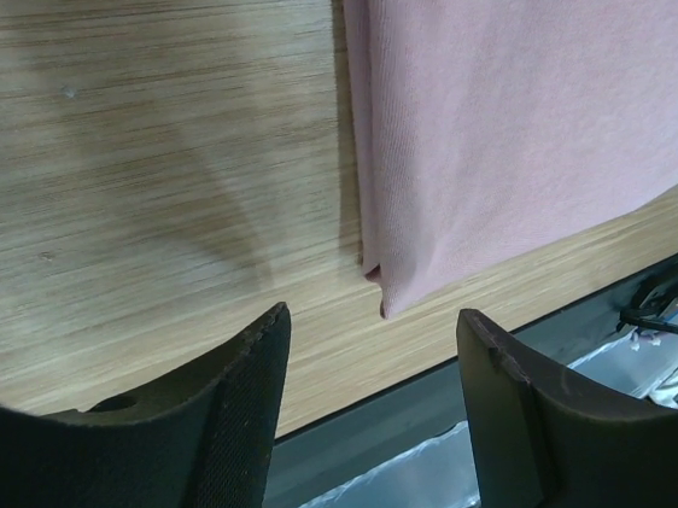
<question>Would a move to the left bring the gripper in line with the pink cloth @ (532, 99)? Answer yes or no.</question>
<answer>No.</answer>
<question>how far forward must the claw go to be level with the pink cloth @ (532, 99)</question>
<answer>Approx. 2.1 inches.</answer>
